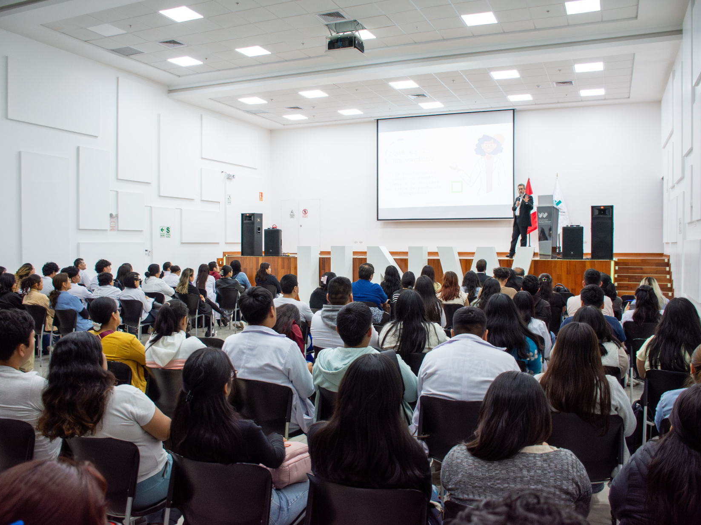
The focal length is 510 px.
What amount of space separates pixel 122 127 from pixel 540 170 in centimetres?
1005

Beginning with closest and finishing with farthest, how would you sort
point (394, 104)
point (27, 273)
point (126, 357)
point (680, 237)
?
point (126, 357)
point (27, 273)
point (680, 237)
point (394, 104)

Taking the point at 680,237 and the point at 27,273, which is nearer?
the point at 27,273

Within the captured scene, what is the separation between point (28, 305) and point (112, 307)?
3.24 meters

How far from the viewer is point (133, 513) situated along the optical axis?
2.08m

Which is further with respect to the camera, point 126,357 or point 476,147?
point 476,147

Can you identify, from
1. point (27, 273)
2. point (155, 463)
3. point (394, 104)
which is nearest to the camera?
point (155, 463)

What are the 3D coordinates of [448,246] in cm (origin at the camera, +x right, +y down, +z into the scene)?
(198, -32, 1028)

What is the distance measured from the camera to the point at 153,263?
1163 cm

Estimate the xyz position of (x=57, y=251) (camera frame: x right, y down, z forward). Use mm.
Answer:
(-5479, -207, 9487)

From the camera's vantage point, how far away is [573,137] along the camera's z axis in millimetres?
12937

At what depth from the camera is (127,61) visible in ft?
33.5

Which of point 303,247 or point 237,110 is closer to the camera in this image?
point 303,247

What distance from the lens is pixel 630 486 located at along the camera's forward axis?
1602 mm

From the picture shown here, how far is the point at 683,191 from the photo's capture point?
8.60m

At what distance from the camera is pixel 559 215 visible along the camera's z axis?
41.9ft

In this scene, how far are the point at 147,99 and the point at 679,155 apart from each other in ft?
35.2

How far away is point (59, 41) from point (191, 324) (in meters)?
5.69

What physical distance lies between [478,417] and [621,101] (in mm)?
12538

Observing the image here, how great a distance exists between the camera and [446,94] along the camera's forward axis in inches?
471

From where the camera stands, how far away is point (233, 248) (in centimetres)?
1415

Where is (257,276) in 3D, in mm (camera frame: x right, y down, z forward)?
(-1408, 220, 7715)

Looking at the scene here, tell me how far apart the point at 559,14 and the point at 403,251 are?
7.63m
